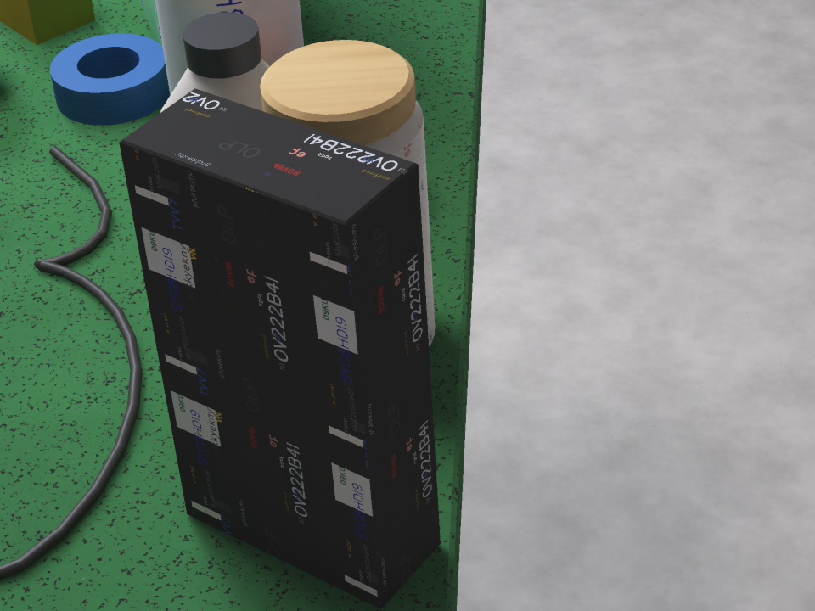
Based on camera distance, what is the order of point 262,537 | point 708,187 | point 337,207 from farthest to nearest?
point 708,187 > point 262,537 > point 337,207

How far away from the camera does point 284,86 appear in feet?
2.157

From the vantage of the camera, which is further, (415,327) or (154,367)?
(154,367)

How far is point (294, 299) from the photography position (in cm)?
55.4

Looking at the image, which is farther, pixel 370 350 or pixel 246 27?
pixel 246 27

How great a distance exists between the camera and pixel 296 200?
530 mm

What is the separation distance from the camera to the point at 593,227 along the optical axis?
2.023m

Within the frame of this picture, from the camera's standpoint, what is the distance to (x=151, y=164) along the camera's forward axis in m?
0.559

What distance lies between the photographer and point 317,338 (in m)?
0.558

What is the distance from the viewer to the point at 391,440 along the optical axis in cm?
58.7

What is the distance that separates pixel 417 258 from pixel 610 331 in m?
1.330

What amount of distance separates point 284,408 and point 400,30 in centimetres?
40.4

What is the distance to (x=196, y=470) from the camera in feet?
2.112

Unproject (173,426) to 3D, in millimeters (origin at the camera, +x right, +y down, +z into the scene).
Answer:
(-84, 44, 636)

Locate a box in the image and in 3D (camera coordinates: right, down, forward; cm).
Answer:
(291, 337), at (-3.7, 1.0, 56.5)

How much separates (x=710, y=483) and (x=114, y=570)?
3.663 feet

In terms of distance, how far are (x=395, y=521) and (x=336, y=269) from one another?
0.379 ft

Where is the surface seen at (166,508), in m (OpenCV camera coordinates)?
(-0.091, 0.077, 0.669)
